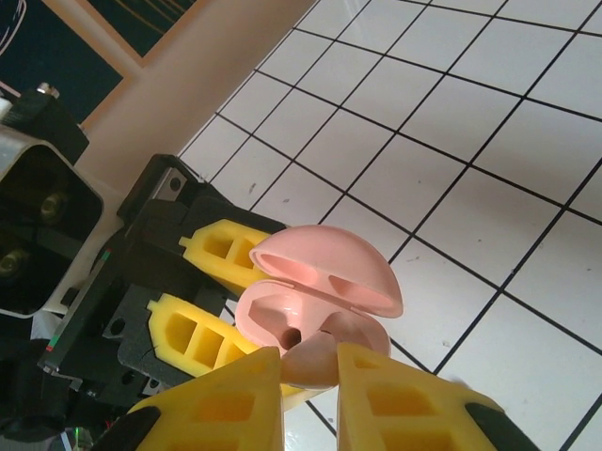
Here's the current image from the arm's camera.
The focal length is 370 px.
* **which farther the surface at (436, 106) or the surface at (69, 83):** the surface at (69, 83)
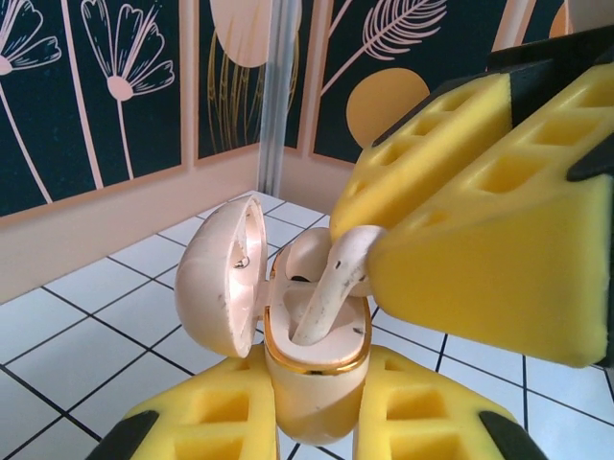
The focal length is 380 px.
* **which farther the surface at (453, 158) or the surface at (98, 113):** the surface at (98, 113)
